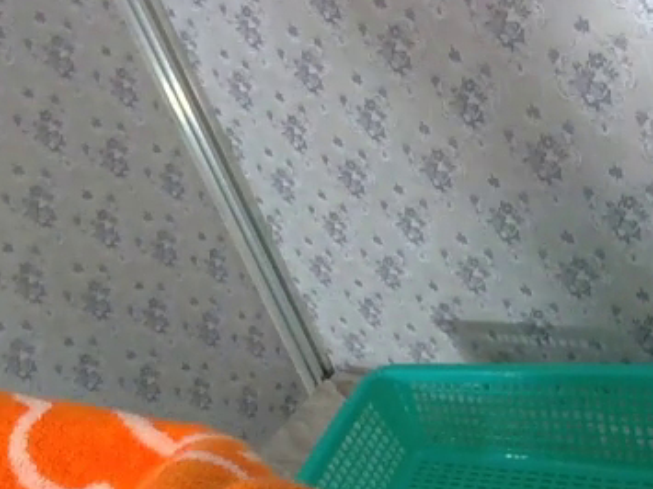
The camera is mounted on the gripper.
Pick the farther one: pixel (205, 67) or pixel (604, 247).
pixel (205, 67)

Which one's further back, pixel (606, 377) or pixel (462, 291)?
pixel (462, 291)

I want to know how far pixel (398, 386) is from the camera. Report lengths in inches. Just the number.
31.7

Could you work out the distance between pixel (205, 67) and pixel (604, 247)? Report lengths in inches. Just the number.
19.6

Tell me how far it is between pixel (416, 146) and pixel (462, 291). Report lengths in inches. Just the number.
7.2

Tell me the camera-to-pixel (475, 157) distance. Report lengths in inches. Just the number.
28.7

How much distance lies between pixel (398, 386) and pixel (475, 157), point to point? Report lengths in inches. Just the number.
10.3

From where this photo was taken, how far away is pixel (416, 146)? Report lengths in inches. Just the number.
30.1

